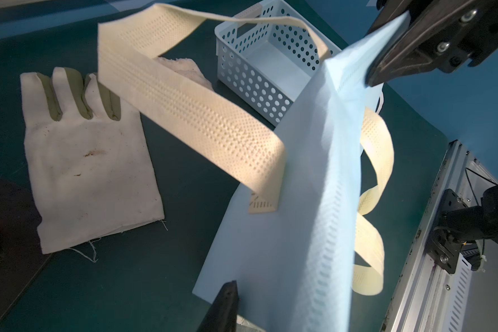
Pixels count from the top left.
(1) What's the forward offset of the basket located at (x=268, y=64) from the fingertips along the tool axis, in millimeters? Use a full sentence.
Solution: The gripper's remaining advance to be level with the basket located at (x=268, y=64) is 430 millimeters.
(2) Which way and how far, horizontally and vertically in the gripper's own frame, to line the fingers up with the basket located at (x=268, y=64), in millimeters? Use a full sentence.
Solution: In gripper coordinates, pointing the fingers straight at the basket located at (x=268, y=64) calls for a shift of 10 millimeters to the right and 110 millimeters up.
